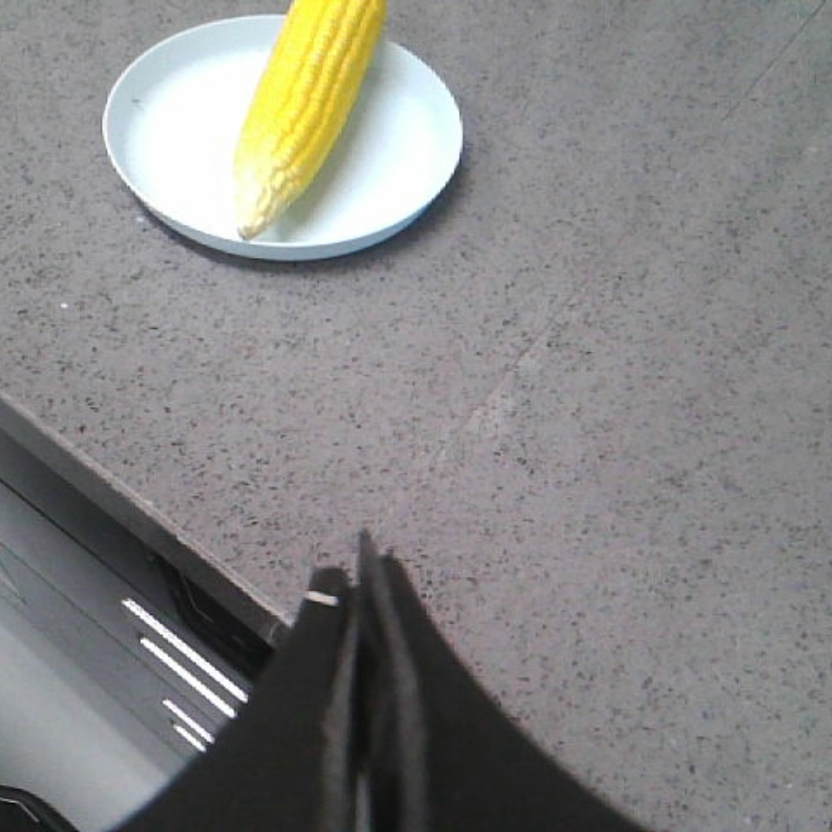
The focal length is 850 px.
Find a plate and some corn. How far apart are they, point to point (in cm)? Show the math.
Plate: at (175, 108), depth ≈ 47.0 cm
Corn: at (307, 91), depth ≈ 41.1 cm
Difference across the image ≈ 7.6 cm
Depth difference = 47.0 − 41.1 = 5.9 cm
Straight-line distance = √(difference across the image² + depth difference²) = √(7.6² + 5.9²) = 9.6 cm
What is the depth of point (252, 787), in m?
0.066
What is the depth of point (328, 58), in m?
0.425
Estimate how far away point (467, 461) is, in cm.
35.6
